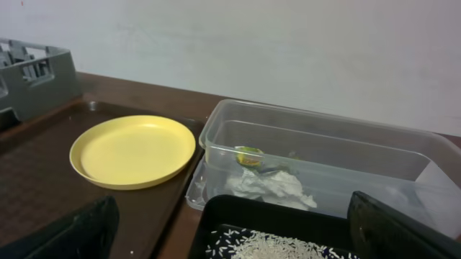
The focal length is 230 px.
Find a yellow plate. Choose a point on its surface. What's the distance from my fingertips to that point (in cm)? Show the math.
Where the fingertips would meet: at (227, 214), depth ≈ 9.5 cm
Yellow plate: at (132, 152), depth ≈ 37.9 cm
Forward = object depth - fingertip depth = 37.9 - 9.5 = 28.4 cm
Right of the fingertips ≈ -15.6 cm
Down from the fingertips ≈ 0.4 cm
Straight-line distance = sqrt(forward^2 + right^2 + down^2) = sqrt(28.4^2 + (-15.6)^2 + 0.4^2) = 32.4 cm
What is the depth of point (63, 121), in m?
0.443
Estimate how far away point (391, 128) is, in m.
0.332
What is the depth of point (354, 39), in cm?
49.5
